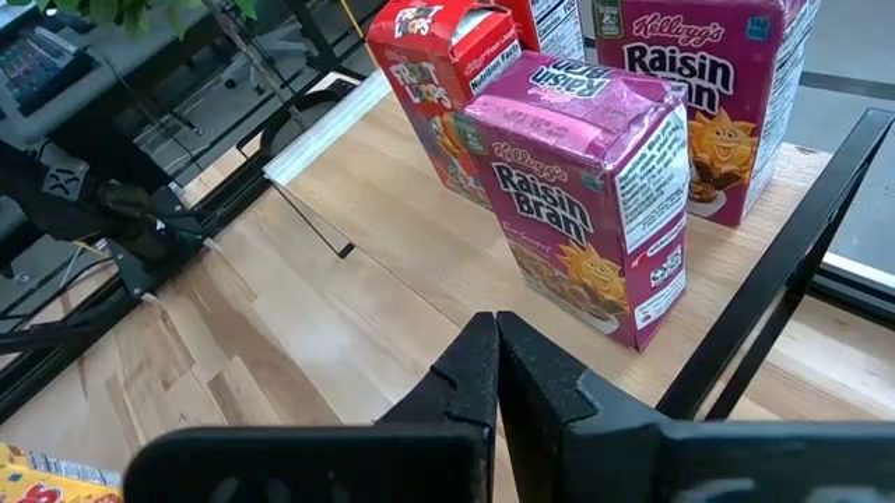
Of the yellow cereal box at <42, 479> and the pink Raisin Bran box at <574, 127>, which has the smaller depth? The pink Raisin Bran box is the nearer one.
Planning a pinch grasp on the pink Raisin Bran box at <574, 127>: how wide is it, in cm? Around 8.0 centimetres, I'd say.
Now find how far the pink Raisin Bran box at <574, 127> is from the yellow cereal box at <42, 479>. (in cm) Estimated: 50.6 centimetres.
